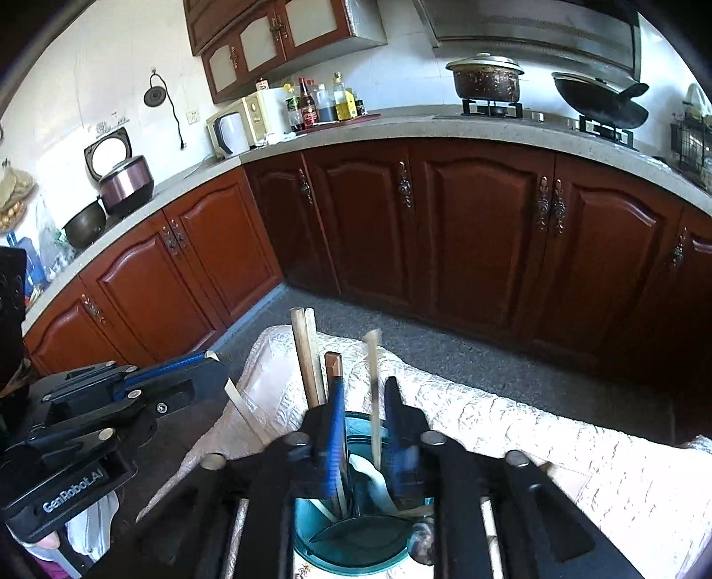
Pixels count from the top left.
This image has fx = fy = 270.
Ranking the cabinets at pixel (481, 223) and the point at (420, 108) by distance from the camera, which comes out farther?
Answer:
The point at (420, 108).
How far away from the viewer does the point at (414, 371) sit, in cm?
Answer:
31.5 centimeters.
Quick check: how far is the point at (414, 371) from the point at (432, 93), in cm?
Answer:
122.6 centimeters.
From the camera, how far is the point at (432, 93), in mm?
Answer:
885 millimeters.
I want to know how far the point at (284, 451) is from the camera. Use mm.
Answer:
73 millimeters.
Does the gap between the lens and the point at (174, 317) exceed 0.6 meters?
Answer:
Yes.
